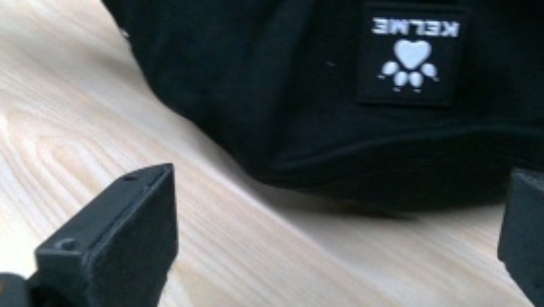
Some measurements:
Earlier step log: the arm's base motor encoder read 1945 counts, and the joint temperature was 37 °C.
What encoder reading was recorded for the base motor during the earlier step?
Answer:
1945 counts
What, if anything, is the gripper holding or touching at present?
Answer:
The gripper does not appear to be holding or touching anything.
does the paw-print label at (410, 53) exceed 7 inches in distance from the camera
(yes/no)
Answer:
no
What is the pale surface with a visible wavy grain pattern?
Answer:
It is a light wood-grain surface, such as a tabletop.
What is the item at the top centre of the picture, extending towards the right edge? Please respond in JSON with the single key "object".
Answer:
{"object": "black fabric item"}
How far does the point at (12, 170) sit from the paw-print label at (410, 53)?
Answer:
Close to 7.4 inches.
